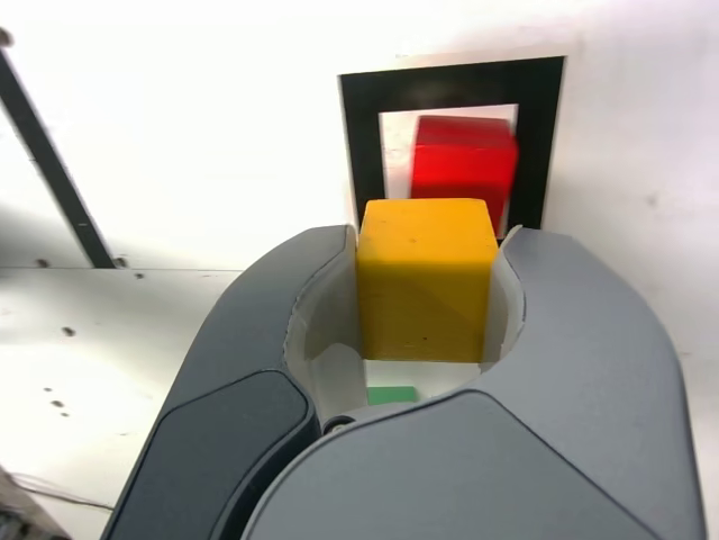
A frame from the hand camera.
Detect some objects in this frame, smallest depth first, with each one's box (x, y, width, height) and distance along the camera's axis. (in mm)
1. red block: [411, 116, 107, 118], 170 mm
2. green block: [367, 387, 51, 18], 319 mm

